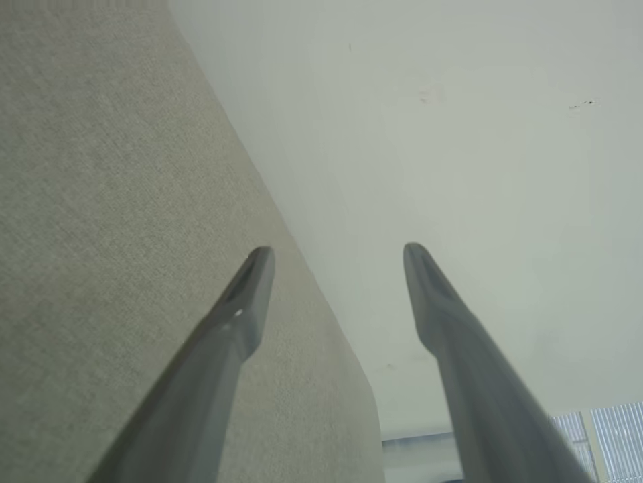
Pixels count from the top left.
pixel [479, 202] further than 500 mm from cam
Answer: Yes
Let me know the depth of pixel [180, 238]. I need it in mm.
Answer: Around 241 mm
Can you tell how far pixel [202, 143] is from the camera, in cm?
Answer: Around 30.7 cm
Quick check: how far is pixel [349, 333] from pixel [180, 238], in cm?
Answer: Around 71.1 cm
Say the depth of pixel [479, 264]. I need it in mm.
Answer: Around 732 mm
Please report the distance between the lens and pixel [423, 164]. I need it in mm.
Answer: Around 590 mm
